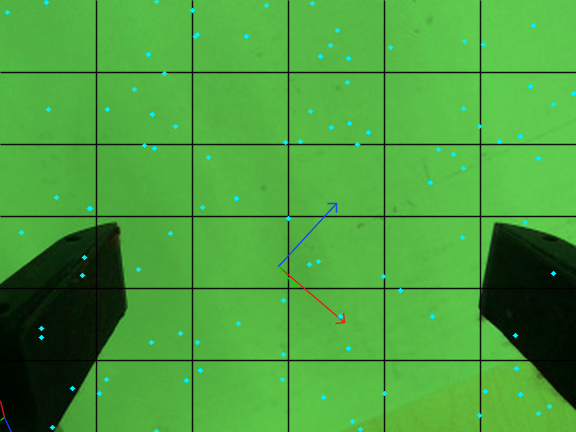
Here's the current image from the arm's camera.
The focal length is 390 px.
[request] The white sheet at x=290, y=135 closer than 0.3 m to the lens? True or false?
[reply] True.
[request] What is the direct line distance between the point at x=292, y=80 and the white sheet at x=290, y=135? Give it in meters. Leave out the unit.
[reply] 0.032
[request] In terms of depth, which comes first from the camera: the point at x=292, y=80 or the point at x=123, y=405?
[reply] point at x=292, y=80
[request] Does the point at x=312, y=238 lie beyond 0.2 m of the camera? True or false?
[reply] True.
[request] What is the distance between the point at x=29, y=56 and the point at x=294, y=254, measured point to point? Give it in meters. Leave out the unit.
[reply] 0.194
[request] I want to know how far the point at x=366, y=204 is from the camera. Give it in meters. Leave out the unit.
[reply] 0.244
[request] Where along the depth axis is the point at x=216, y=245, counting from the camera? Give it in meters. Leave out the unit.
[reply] 0.243
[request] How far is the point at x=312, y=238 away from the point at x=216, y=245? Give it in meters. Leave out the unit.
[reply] 0.060
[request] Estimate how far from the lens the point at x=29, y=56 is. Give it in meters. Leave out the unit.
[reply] 0.214
